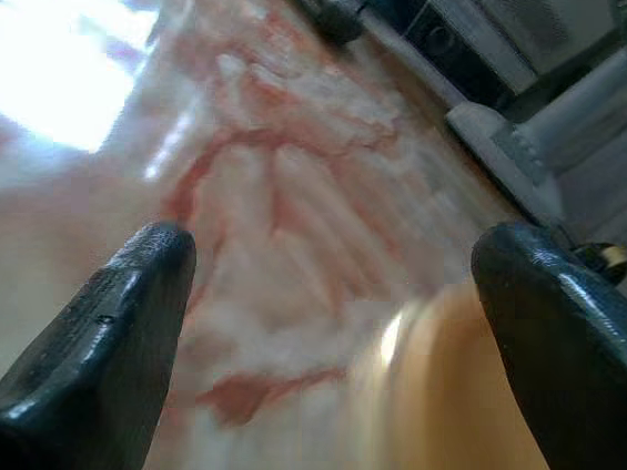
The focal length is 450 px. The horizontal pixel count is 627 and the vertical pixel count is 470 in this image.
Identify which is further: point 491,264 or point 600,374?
point 491,264

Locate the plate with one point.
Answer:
(468, 408)

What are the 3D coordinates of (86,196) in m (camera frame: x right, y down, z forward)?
(-0.075, -0.013, 0.147)

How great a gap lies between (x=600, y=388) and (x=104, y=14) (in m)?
0.252

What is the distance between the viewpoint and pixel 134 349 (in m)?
0.068

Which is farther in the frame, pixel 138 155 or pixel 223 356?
pixel 138 155

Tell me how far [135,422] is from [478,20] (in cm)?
91.6

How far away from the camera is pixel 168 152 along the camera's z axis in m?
0.190

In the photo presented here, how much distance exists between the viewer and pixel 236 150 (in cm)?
22.9

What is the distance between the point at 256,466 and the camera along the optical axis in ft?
0.424

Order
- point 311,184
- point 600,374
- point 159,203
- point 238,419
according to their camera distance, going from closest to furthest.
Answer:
point 600,374 < point 238,419 < point 159,203 < point 311,184

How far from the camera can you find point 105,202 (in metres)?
0.151

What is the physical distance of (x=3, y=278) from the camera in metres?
0.114

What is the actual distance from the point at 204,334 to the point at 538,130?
711 millimetres

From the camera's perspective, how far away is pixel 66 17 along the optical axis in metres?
0.199

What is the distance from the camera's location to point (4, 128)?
0.141 meters

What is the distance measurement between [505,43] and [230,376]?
2.932 ft

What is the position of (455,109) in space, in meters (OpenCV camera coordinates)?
(0.207, -0.184, 0.660)
